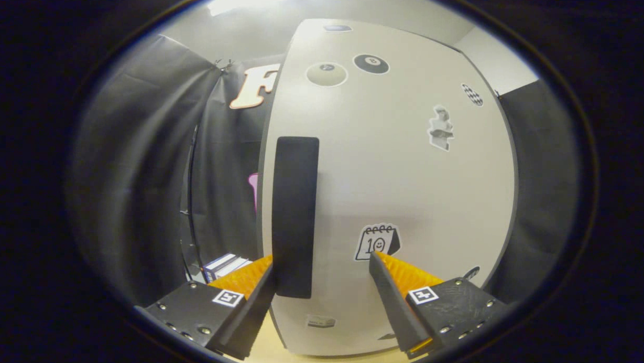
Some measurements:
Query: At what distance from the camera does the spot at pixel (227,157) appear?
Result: 63.9 cm.
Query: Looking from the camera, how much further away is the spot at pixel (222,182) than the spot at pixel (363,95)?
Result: 49.1 cm.
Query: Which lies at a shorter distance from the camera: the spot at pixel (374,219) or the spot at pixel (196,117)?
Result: The spot at pixel (374,219).
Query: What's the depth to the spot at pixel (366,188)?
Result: 13.7 cm.
